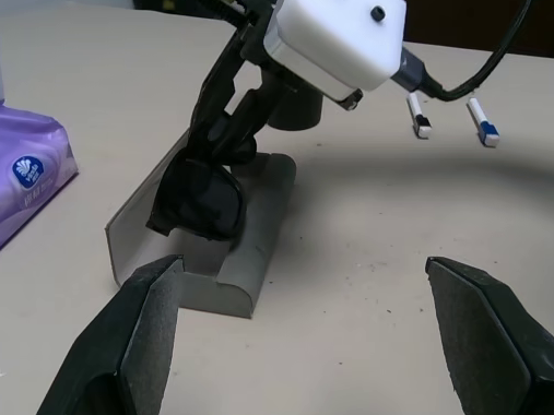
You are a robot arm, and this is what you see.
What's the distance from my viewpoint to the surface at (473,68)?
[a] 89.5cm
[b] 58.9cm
b
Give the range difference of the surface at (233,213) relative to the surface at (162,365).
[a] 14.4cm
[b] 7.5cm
a
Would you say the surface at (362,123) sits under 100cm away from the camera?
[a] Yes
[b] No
a
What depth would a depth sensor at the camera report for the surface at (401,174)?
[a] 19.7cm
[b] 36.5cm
b
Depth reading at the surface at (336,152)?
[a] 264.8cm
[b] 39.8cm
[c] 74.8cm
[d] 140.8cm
b
